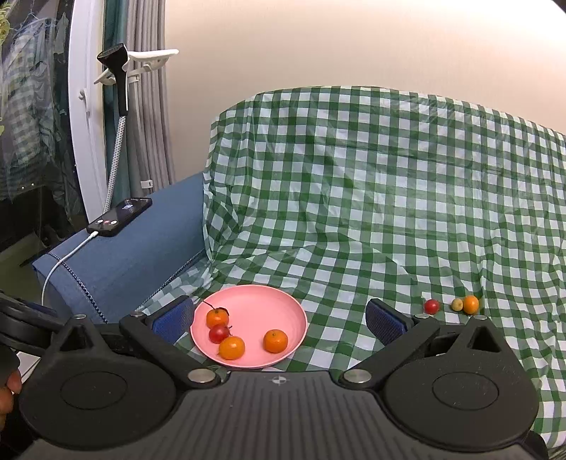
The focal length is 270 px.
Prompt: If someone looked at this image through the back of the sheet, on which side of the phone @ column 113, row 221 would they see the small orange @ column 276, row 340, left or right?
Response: left

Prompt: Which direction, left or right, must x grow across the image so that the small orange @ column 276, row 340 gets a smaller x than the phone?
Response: left

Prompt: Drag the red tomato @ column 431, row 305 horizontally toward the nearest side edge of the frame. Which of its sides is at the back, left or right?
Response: left

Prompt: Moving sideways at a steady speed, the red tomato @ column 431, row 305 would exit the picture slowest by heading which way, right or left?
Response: left

